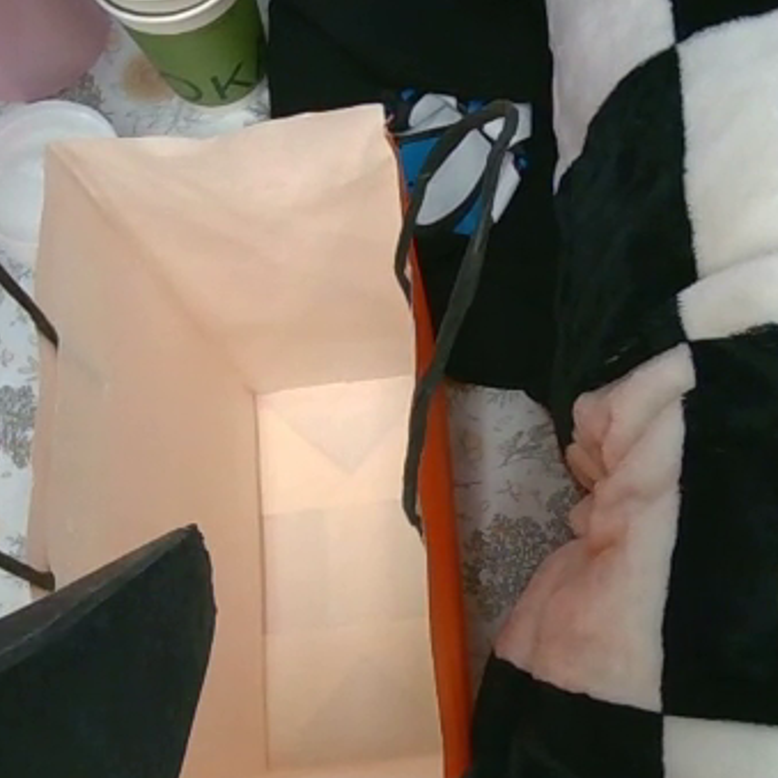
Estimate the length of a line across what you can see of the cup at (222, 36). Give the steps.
Real size ≈ 6.6 cm
Opposite edges: (154, 65), (260, 21)
Size in pixels = √((260 - 154)² + (65 - 21)²) = 115 px
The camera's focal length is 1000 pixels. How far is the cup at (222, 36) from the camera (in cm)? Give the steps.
Depth = focal length × real size / size in pixels = 1000 × 6.6 / 115 = 57.4 cm
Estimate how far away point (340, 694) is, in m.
0.527
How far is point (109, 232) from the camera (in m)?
0.354
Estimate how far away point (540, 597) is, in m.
0.441
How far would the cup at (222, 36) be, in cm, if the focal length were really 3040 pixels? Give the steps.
Depth = focal length × real size / size in pixels = 3040 × 6.6 / 115 = 174.5 cm
